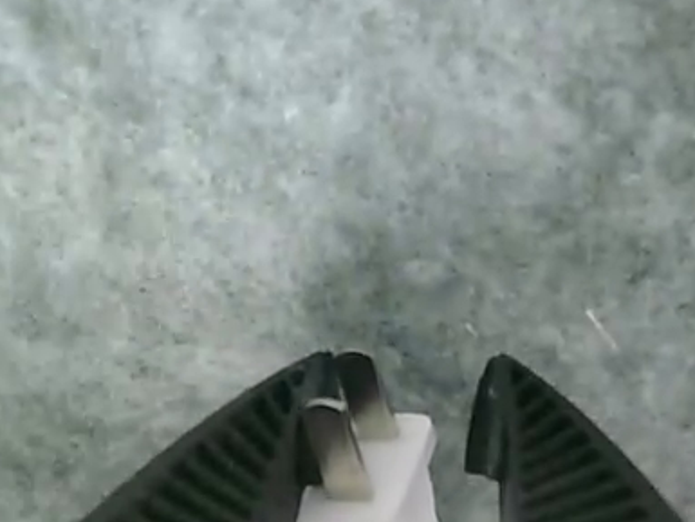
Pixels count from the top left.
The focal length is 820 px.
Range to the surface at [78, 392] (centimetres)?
Around 12.9 centimetres

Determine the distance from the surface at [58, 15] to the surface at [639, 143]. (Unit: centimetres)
Around 8.8 centimetres

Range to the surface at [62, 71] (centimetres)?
Around 12.1 centimetres

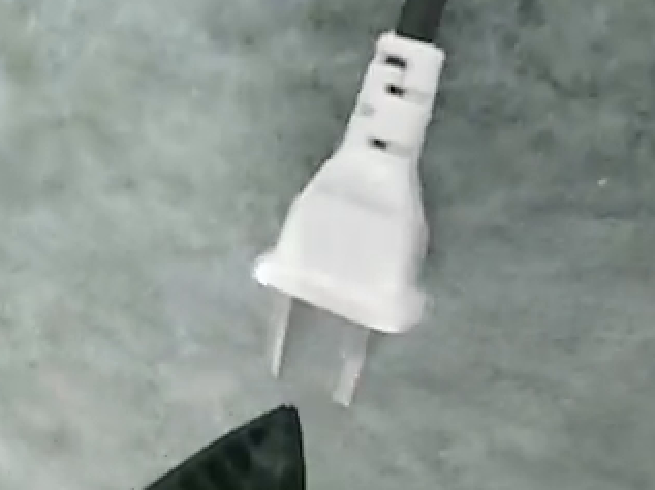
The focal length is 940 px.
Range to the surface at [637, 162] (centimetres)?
Around 13.4 centimetres

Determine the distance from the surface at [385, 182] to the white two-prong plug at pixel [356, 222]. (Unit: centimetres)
Around 0.7 centimetres

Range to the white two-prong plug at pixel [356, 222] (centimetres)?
Around 13.9 centimetres

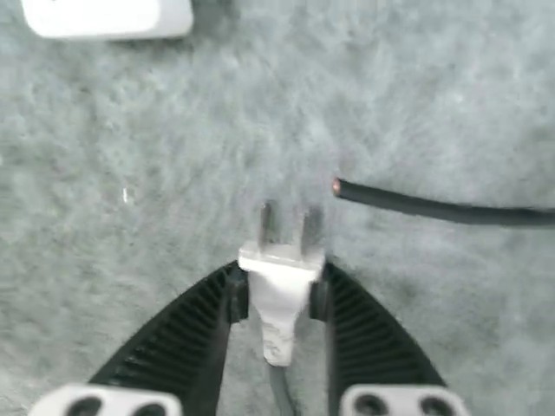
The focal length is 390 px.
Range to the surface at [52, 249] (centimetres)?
Around 14.7 centimetres

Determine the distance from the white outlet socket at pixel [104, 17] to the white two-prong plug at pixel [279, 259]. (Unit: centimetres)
Around 8.1 centimetres

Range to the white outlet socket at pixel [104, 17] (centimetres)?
Around 10.0 centimetres

